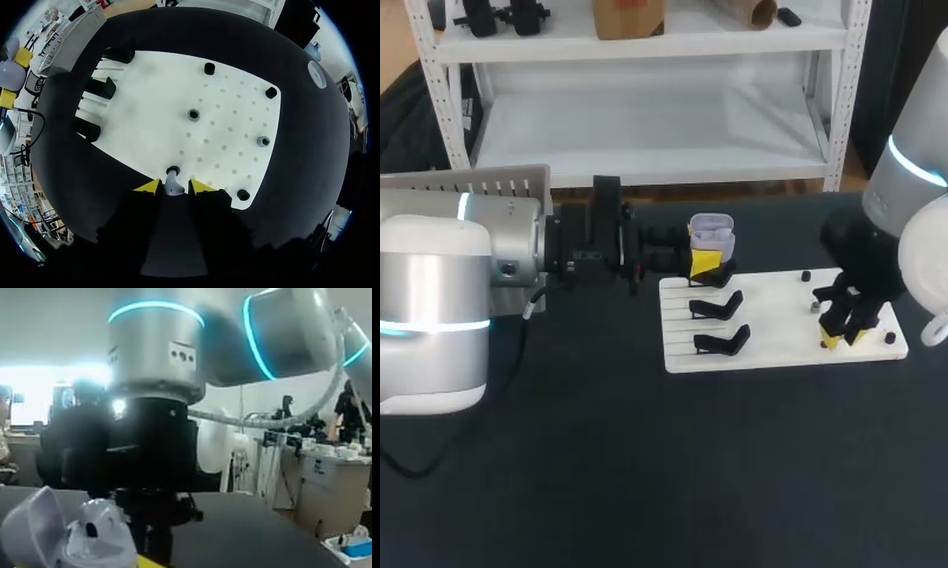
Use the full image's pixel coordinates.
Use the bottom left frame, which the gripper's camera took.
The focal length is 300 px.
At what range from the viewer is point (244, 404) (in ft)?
9.888

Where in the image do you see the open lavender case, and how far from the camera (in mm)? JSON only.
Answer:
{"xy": [83, 556], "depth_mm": 79}

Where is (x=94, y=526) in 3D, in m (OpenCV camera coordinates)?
(-0.030, 0.033, 0.091)

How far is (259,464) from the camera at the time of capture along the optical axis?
2696mm

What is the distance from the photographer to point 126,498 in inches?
9.49

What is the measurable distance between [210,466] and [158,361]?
4.163ft

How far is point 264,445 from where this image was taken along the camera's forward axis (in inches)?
99.75

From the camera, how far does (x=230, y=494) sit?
76.5cm

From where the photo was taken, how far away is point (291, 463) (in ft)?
7.306

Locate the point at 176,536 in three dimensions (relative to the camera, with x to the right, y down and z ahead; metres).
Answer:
(-0.009, 0.181, 0.476)

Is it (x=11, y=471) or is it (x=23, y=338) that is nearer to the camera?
(x=11, y=471)

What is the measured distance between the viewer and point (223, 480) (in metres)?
1.566

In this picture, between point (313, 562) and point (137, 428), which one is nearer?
point (137, 428)

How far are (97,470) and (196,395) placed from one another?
0.366ft

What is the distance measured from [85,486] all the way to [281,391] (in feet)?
10.194

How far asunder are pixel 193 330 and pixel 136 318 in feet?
0.174

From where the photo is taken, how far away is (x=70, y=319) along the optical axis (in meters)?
2.520

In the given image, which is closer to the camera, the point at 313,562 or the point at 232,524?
the point at 313,562
